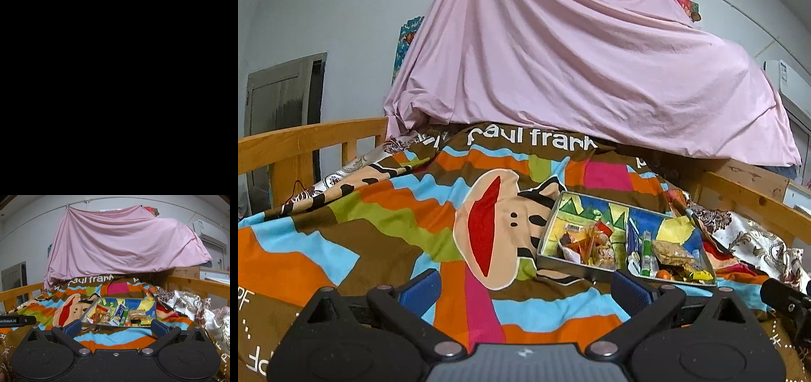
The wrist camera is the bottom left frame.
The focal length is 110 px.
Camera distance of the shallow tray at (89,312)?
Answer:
Roughly 56.8 centimetres from the viewpoint.
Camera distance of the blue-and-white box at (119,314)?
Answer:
Roughly 49.2 centimetres from the viewpoint.
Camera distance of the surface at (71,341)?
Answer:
Roughly 6.4 centimetres from the viewpoint.
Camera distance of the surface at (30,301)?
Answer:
Roughly 55.4 centimetres from the viewpoint.
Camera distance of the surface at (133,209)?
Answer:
Roughly 99.5 centimetres from the viewpoint.
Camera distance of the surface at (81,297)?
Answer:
Roughly 65.1 centimetres from the viewpoint.
